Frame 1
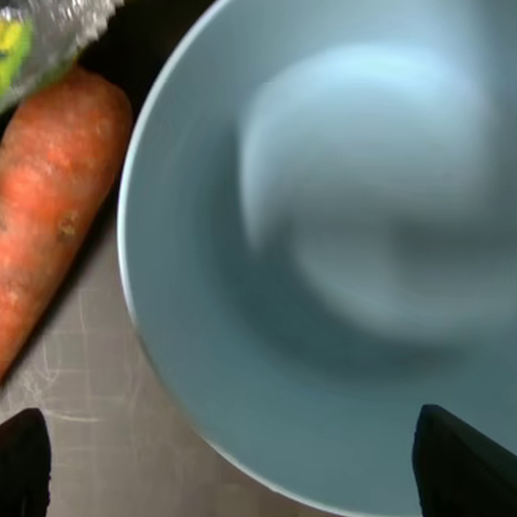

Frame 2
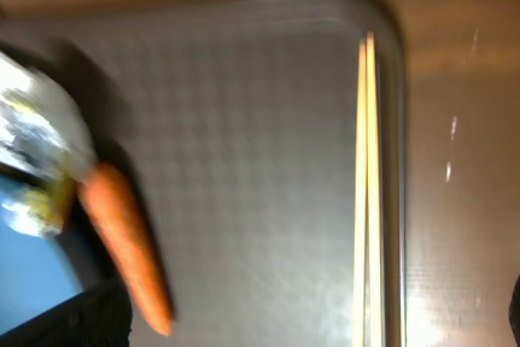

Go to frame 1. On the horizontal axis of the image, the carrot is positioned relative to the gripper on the left.
